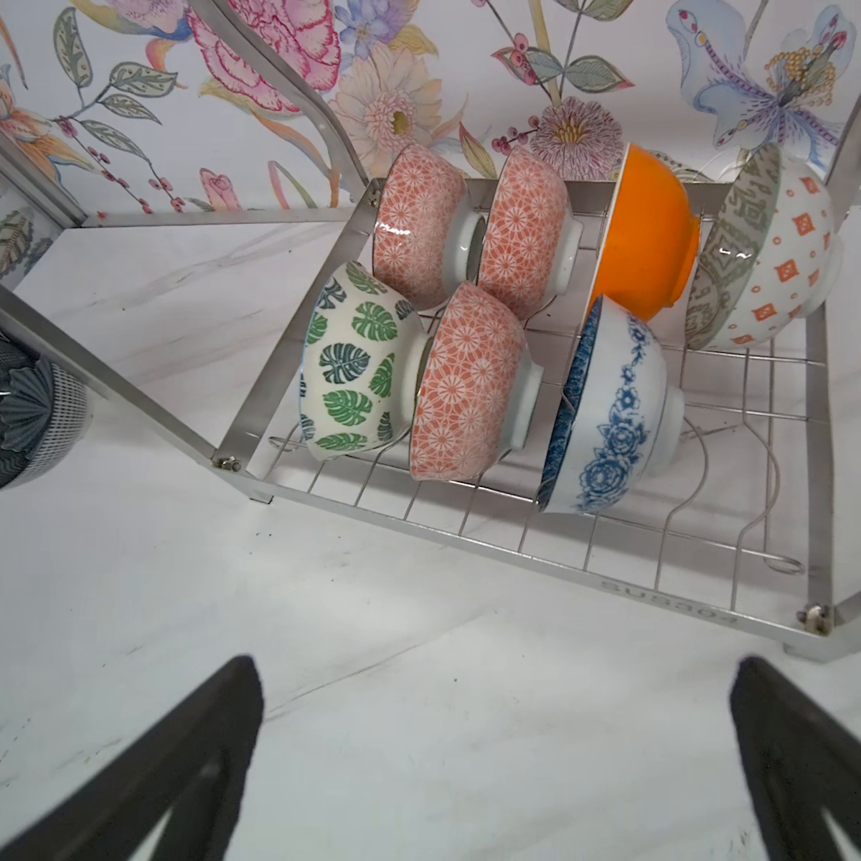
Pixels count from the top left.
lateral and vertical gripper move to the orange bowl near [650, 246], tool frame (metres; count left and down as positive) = -0.087, -0.045
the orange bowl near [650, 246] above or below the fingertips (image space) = above
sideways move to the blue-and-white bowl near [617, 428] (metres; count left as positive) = -0.054
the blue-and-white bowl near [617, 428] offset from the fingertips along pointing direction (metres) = 0.130
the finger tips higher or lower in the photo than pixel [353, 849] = higher
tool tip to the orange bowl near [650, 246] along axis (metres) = 0.224
